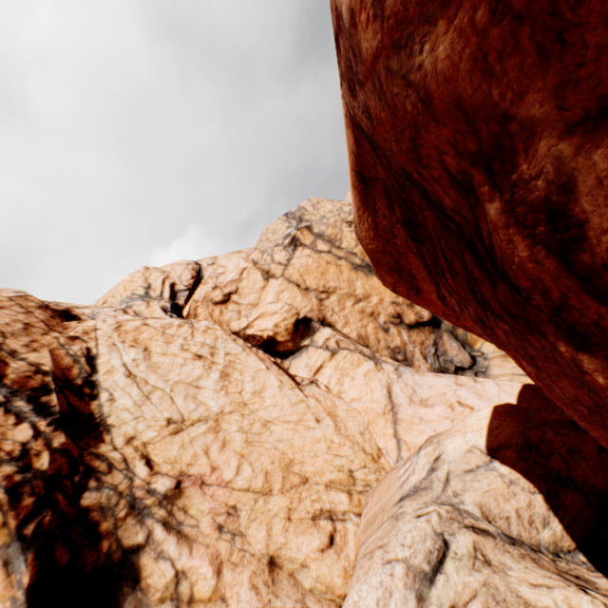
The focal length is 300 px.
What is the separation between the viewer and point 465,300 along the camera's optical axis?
3637 mm

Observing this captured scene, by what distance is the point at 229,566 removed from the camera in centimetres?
963

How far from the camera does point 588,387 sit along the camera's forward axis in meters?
2.42

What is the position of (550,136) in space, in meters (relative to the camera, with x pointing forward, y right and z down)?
(1.42, 1.15, -0.78)

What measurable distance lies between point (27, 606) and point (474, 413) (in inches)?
525

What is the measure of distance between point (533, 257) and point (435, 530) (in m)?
8.36

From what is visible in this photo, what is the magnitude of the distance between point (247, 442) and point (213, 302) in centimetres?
1208

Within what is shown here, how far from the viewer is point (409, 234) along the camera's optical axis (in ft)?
12.5

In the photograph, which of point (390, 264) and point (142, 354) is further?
point (142, 354)

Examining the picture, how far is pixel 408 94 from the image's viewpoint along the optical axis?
74.2 inches

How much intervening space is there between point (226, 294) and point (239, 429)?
11644mm

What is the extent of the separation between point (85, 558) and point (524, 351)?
42.5ft

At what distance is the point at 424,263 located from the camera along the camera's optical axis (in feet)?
13.5

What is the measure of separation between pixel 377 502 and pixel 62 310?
20.4 m

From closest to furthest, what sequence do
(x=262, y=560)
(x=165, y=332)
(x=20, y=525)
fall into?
(x=20, y=525)
(x=262, y=560)
(x=165, y=332)

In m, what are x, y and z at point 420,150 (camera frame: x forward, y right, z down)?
(2.17, 0.83, -1.09)

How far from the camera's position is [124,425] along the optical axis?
1318cm

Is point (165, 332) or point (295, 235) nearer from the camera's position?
point (165, 332)

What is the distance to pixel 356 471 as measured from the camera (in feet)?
43.3

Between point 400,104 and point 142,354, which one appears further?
point 142,354

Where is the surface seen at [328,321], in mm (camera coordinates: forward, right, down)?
(21266, 1695, 1229)

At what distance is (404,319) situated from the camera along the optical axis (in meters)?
22.8

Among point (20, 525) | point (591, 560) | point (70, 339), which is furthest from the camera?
point (70, 339)
